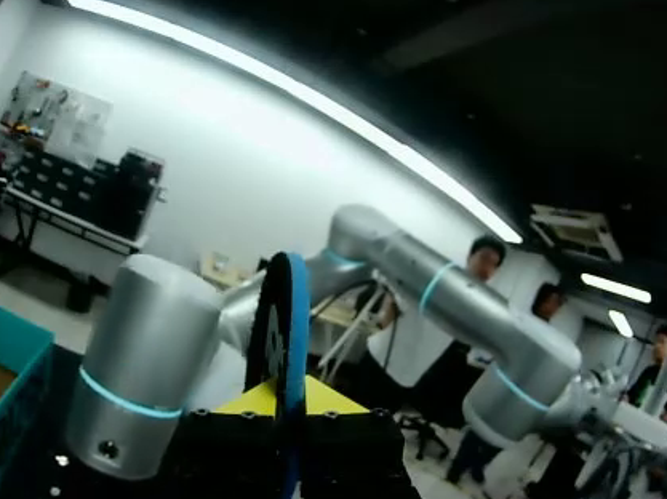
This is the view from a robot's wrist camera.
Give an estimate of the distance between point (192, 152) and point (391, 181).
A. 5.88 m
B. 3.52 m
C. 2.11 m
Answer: C
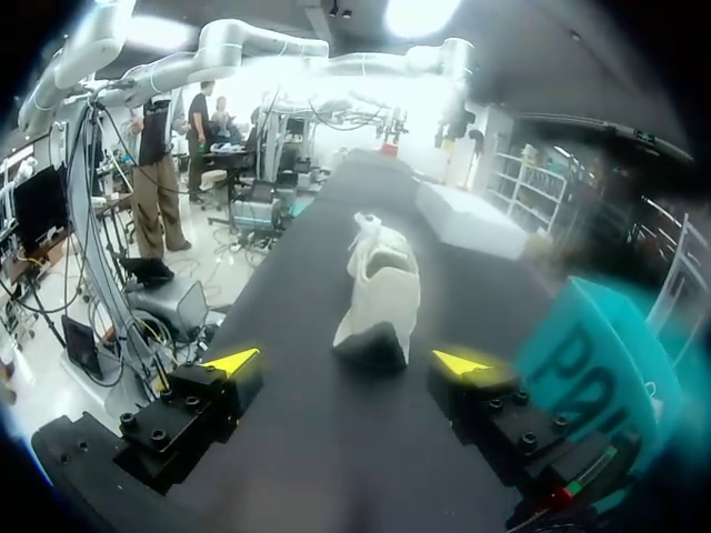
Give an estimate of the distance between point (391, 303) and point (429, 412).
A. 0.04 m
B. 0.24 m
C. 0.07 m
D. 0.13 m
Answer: D
